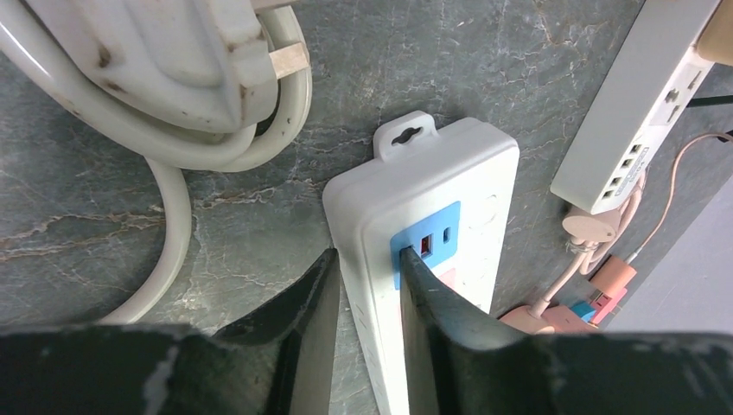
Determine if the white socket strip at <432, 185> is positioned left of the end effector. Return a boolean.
False
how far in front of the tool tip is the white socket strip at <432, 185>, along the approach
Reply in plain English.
12 millimetres ahead.
